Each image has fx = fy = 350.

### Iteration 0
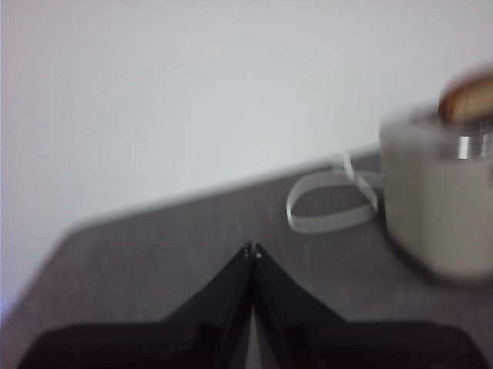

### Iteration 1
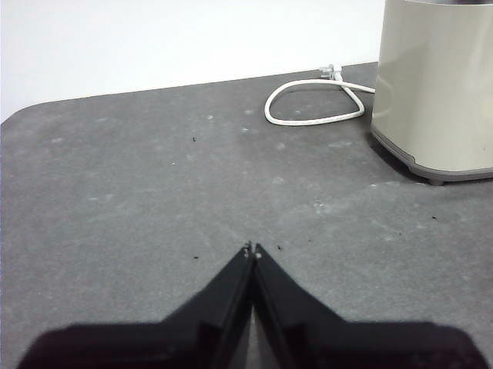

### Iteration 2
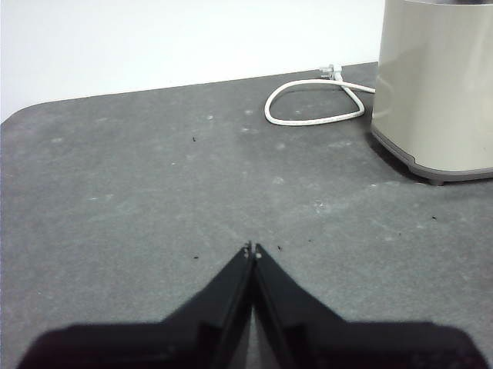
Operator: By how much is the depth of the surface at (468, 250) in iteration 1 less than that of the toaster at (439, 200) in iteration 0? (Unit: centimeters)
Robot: 6.5 centimeters
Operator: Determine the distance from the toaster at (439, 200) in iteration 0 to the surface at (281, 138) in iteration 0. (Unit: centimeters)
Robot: 47.2 centimeters
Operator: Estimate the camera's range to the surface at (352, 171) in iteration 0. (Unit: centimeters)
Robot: 71.3 centimeters
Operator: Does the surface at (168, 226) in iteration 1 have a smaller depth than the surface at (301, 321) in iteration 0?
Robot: no
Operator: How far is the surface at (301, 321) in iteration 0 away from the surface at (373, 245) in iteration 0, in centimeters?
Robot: 44.4 centimeters
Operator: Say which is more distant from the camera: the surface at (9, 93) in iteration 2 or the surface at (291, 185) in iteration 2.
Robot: the surface at (9, 93) in iteration 2
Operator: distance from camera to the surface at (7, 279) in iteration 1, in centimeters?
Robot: 29.9 centimeters
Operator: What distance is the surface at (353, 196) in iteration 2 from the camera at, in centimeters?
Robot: 35.9 centimeters
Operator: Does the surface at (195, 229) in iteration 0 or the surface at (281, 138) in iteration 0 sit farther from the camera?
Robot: the surface at (281, 138) in iteration 0
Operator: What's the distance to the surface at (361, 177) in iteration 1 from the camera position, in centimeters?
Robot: 38.7 centimeters
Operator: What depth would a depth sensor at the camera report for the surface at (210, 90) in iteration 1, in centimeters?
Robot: 68.7 centimeters
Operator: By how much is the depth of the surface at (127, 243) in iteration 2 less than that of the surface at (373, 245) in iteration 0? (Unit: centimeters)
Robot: 16.4 centimeters
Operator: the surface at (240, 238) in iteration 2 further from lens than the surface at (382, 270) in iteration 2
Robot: yes
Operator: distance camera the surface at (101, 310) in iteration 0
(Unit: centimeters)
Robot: 49.3 centimeters
